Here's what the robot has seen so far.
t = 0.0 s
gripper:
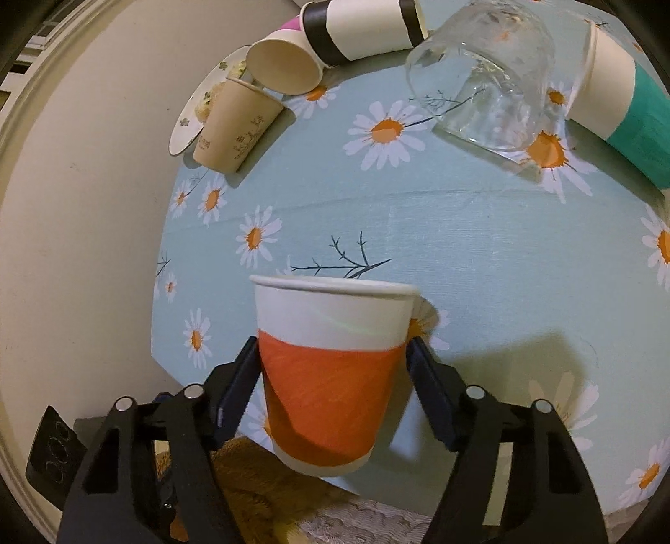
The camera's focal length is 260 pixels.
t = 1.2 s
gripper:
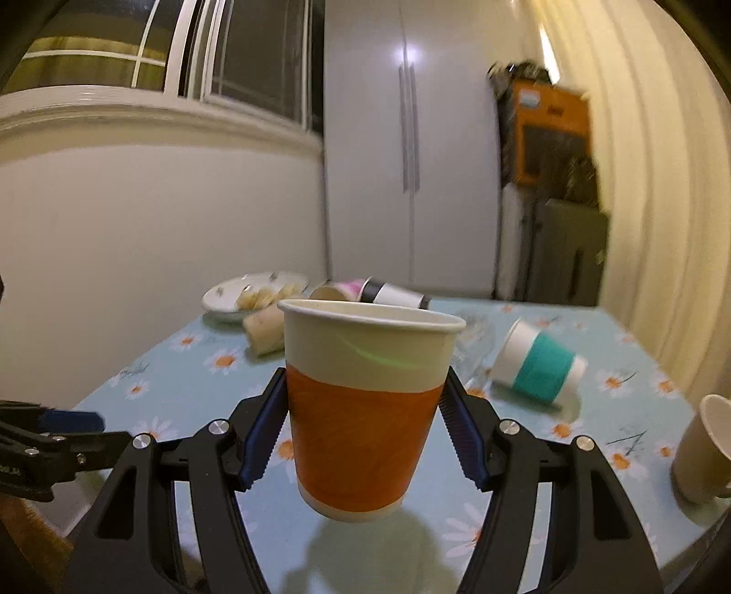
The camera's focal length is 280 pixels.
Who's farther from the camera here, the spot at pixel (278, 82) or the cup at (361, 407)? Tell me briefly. The spot at pixel (278, 82).
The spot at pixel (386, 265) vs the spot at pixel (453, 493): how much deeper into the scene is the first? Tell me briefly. Estimated 1510 mm.
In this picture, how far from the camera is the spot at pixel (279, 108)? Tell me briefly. The depth is 1085 mm.
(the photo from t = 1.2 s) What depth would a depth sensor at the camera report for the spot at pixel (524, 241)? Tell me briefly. The depth is 1135 mm.
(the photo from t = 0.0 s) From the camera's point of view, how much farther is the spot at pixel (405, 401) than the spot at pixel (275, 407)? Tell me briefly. 28 mm farther.
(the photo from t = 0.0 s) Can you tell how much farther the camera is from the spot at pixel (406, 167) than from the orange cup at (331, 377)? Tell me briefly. About 57 mm further away.
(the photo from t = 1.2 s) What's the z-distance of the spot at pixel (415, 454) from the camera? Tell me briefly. It's roughly 99 mm from the lens.
